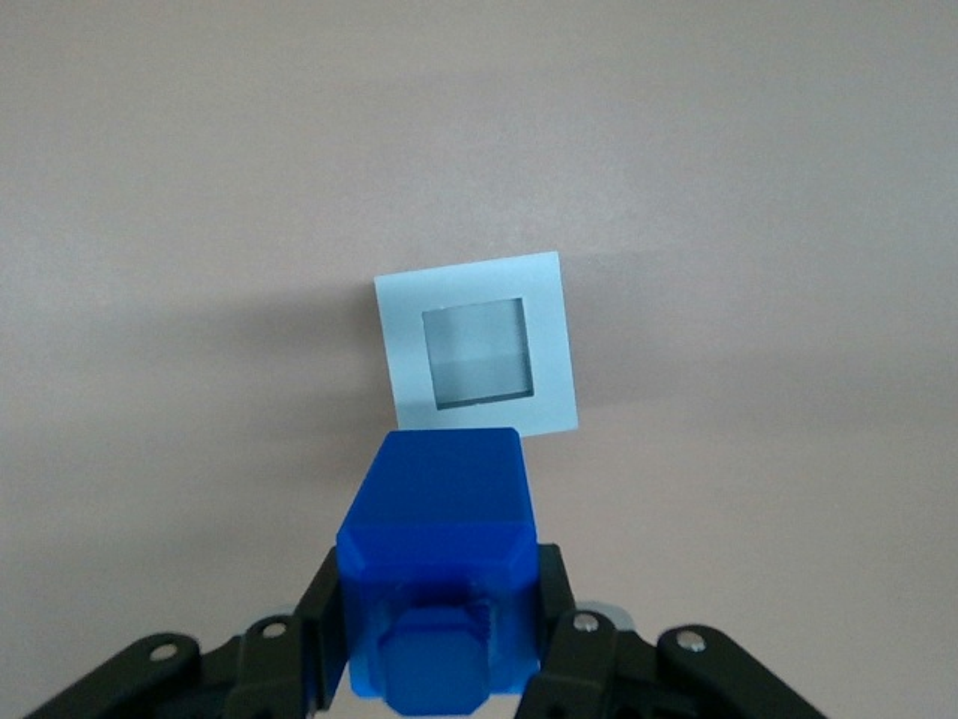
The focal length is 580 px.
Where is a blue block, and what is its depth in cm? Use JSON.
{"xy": [437, 550], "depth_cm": 13.0}
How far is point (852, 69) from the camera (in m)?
0.354
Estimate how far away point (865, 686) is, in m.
0.411
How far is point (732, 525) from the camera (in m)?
0.389
